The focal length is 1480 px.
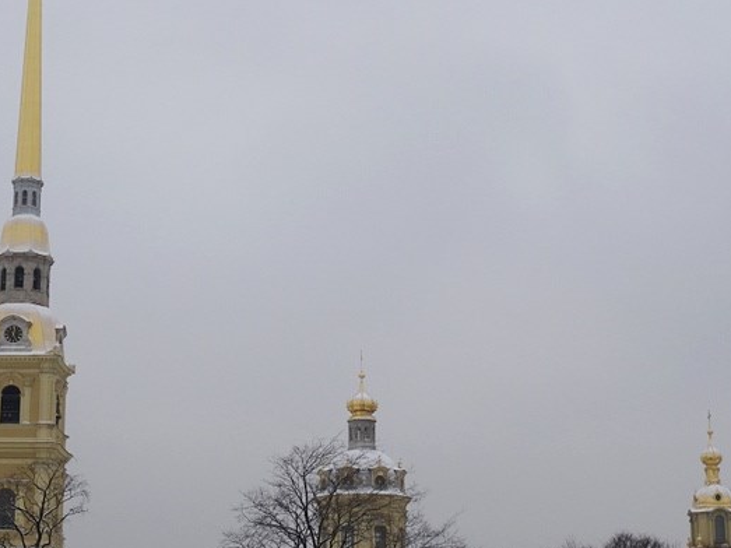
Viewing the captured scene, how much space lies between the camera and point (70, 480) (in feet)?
131

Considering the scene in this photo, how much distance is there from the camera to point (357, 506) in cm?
4394

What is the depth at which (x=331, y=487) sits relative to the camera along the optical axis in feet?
137

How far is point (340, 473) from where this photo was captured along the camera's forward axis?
49459mm

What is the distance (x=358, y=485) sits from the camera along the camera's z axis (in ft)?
217

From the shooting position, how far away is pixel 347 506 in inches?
1673

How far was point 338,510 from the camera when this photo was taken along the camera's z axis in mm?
40171
